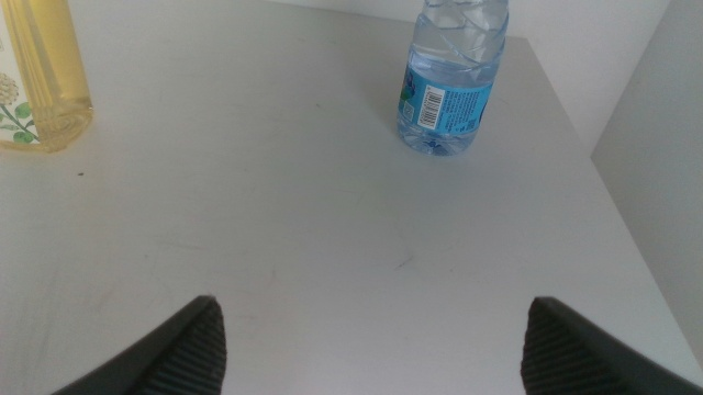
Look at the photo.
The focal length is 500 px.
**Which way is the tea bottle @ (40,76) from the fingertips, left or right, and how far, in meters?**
left 0.203 m

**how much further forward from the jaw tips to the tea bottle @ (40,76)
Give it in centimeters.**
roughly 22.0 cm

